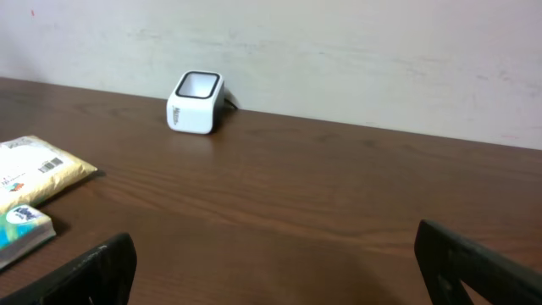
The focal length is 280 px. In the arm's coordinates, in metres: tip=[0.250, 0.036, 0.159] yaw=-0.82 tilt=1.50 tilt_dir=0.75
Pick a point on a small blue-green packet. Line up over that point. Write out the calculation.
Small blue-green packet: at (27, 229)
Spot straight below the gripper: below the picture
Error right in the picture ≈ -0.228 m
Error up in the picture ≈ 0.129 m
Picture right, in the arm's axes = (cos(yaw), sin(yaw)) = (cos(-0.82), sin(-0.82)) = (0.682, -0.731)
Picture up, in the arm's axes = (-sin(yaw), cos(yaw)) = (0.731, 0.682)
Move = error right × picture right + error up × picture up = -0.228 × (0.682, -0.731) + 0.129 × (0.731, 0.682) = (-0.061, 0.255) m
New position = tip + move = (0.250, 0.036) + (-0.061, 0.255) = (0.189, 0.291) m
Distance to move = √((-0.061)² + 0.255²) = 0.262 m
Lined up already (within 0.02 m)? 0.262 ≥ 0.02, so no
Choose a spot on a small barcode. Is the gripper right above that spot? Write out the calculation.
Small barcode: at (55, 162)
Spot straight below the gripper: below the picture
Error right in the picture ≈ -0.268 m
Error up in the picture ≈ 0.232 m
Picture right, in the arm's axes = (cos(yaw), sin(yaw)) = (cos(-0.82), sin(-0.82)) = (0.682, -0.731)
Picture up, in the arm's axes = (-sin(yaw), cos(yaw)) = (0.731, 0.682)
Move = error right × picture right + error up × picture up = -0.268 × (0.682, -0.731) + 0.232 × (0.731, 0.682) = (-0.013, 0.354) m
New position = tip + move = (0.250, 0.036) + (-0.013, 0.354) = (0.237, 0.390) m
Distance to move = √((-0.013)² + 0.354²) = 0.354 m
Lined up (within 0.02 m)? 0.354 ≥ 0.02, so no
